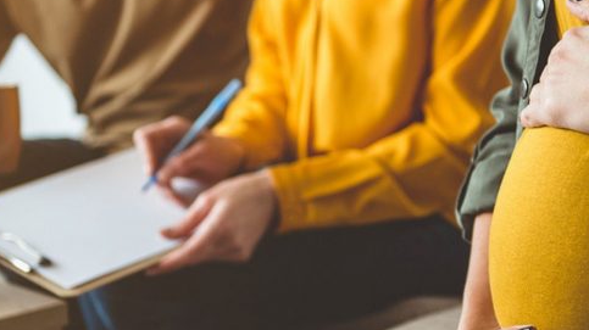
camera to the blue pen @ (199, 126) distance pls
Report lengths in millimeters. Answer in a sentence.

The camera is separated from the blue pen @ (199, 126) by 1398 millimeters.

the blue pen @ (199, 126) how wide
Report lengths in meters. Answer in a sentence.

The span of the blue pen @ (199, 126) from edge to edge is 0.011 meters.

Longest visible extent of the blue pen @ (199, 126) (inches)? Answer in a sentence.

A ruler laid along the blue pen @ (199, 126) would read about 5.5 inches.

